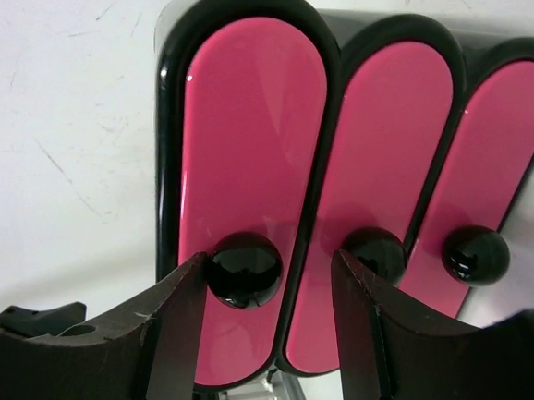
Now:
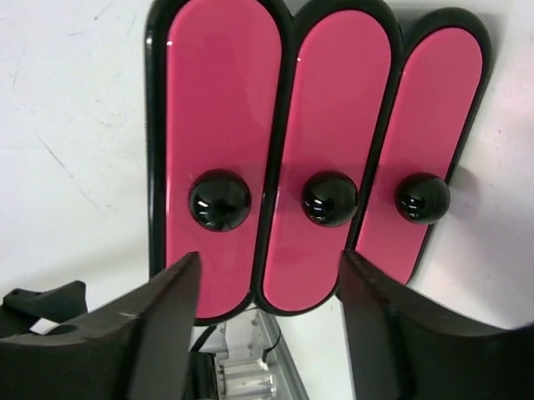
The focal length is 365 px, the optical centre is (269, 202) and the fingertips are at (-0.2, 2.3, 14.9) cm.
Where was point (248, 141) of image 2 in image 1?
[279, 196]
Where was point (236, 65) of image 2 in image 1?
[271, 105]
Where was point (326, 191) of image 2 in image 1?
[370, 253]
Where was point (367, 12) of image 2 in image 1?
[429, 43]
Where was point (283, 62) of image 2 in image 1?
[327, 101]
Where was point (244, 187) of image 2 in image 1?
[274, 252]
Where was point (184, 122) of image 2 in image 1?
[204, 173]
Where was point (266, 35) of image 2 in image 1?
[309, 70]
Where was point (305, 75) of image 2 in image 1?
[351, 115]
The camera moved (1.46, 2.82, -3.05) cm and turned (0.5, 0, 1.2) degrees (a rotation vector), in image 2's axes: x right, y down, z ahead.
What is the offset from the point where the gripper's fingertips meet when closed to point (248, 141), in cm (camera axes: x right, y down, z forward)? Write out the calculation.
In image 1: (279, 196)
Lens distortion: small
Corrected for the turn = (279, 196) rotated by (-0.5, 0, -1.2) degrees = (279, 199)
Shift in y = 199 − 141 = 58 px
Pixels from centre = 199 − 202 = -3 px
Depth = (focal length × move down − pixels from centre × move ahead) ÷ shift = (365 × 2.82 − (-3) × (-3.05)) ÷ 58 = (1029.3 − 9.15) ÷ 58 = 1020.15 ÷ 58 = 17.6 cm
Right of the camera = (x − centre x) × depth ÷ focal length = (248 − 269) × 17.6 ÷ 365 = -1.0 cm
Down from the camera = (y − centre y) × depth ÷ focal length = (141 − 202) × 17.6 ÷ 365 = -2.9 cm
From the fingertips = (right, down, depth) − fingertips = (-1.0, -2.9, 17.6) − (-0.2, 2.3, 14.9) = (-0.8, -5.2, 2.7) cm
If I closed now, would that point be between the fingertips? no
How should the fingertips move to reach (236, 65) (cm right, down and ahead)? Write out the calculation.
In image 1: (271, 105)
Lens distortion: small
Corrected for the turn = (271, 105) rotated by (-0.5, 0, -1.2) degrees = (269, 108)
Shift in y = 108 − 65 = 43 px
Pixels from centre = 108 − 202 = -94 px
Depth = (focal length × move down − pixels from centre × move ahead) ÷ shift = (365 × 2.82 − (-94) × (-3.05)) ÷ 43 = (1029.3 − 286.7) ÷ 43 = 742.6 ÷ 43 = 17.3 cm
Right of the camera = (x − centre x) × depth ÷ focal length = (236 − 269) × 17.3 ÷ 365 = -1.6 cm
Down from the camera = (y − centre y) × depth ÷ focal length = (65 − 202) × 17.3 ÷ 365 = -6.5 cm
From the fingertips = (right, down, depth) − fingertips = (-1.6, -6.5, 17.3) − (-0.2, 2.3, 14.9) = (-1.4, -8.8, 2.4) cm
If I closed now, would that point be between the fingertips? no
